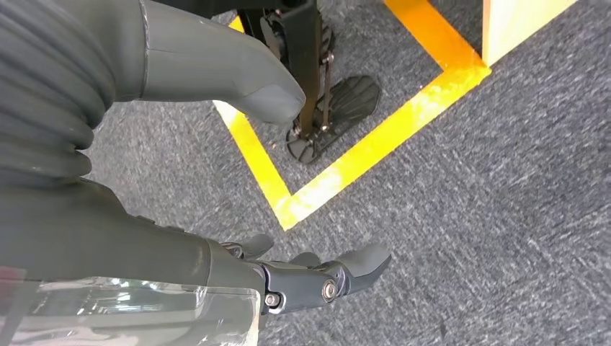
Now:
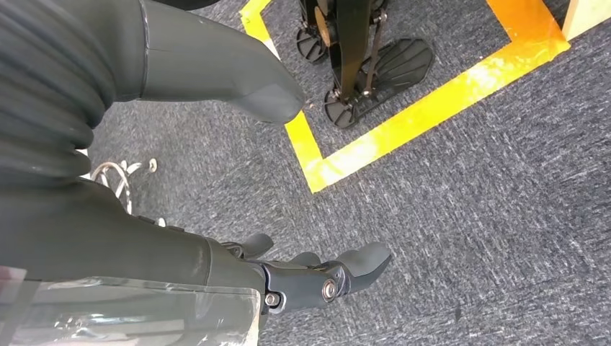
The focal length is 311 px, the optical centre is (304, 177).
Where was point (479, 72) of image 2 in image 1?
[422, 99]
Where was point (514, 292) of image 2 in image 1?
[490, 297]
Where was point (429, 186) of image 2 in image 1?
[395, 208]
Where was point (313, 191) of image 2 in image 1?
[286, 228]
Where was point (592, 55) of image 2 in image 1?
[510, 77]
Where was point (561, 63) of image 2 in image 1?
[487, 85]
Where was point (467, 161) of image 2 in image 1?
[425, 180]
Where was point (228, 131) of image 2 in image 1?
[193, 180]
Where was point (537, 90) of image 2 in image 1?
[473, 110]
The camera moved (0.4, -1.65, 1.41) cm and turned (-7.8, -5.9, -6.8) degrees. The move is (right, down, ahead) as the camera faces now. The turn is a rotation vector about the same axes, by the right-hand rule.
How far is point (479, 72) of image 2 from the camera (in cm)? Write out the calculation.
Match in image 1: (422, 99)
Lens distortion: small
Without the rotation = (422, 99) rotated by (7.8, 5.9, 6.8) degrees = (478, 65)
Parallax in y = 65 - 72 = -7 px, too small to triangulate
Estimated depth: about 66.8 cm
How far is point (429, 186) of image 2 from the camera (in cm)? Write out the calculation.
Match in image 1: (395, 208)
Lens distortion: small
Without the rotation = (395, 208) rotated by (7.8, 5.9, 6.8) degrees = (428, 179)
Parallax in y = 179 - 186 = -7 px, too small to triangulate
Estimated depth: about 72.4 cm
